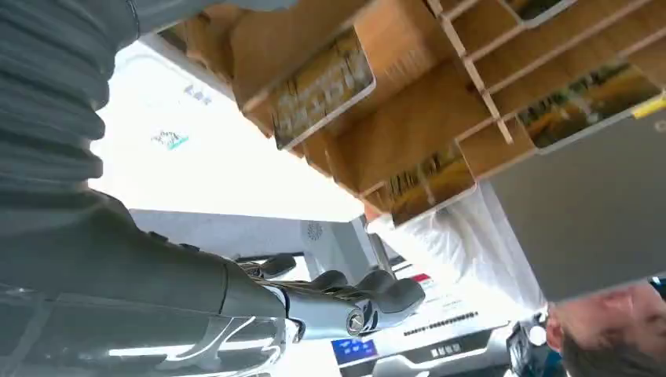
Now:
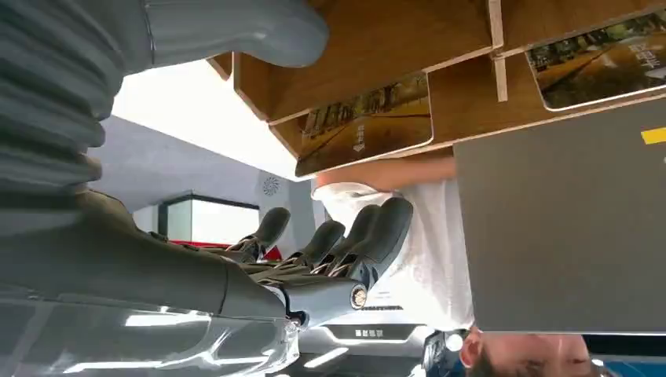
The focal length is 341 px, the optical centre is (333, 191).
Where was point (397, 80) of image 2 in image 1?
[438, 149]
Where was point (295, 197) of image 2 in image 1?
[341, 237]
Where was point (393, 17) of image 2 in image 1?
[422, 109]
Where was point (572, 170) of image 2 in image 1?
[584, 154]
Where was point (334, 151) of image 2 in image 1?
[414, 205]
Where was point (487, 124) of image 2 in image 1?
[504, 158]
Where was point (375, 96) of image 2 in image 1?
[428, 163]
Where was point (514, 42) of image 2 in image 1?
[505, 111]
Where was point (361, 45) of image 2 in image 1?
[406, 131]
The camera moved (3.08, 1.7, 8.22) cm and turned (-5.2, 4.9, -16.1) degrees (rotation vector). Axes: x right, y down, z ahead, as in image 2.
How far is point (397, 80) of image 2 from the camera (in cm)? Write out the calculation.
Match in image 1: (438, 149)
Lens distortion: small
Without the rotation = (438, 149) rotated by (5.2, -4.9, 16.1) degrees = (420, 145)
Parallax in y = 145 - 80 = 65 px
Pixels from centre = 145 - 191 = -46 px
Depth = (focal length * move down - pixels from centre * move ahead) / parallax = (341 * 1.7 - (-46) * 8.22) / 65 = (579.7 - (-378.12)) / 65 = 957.82 / 65 = 14.7 cm
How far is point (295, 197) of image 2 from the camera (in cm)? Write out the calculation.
Match in image 1: (341, 237)
Lens distortion: small
Without the rotation = (341, 237) rotated by (5.2, -4.9, 16.1) degrees = (304, 203)
Parallax in x = 304 - 295 = 9 px, too small to triangulate
Depth: about 166.3 cm
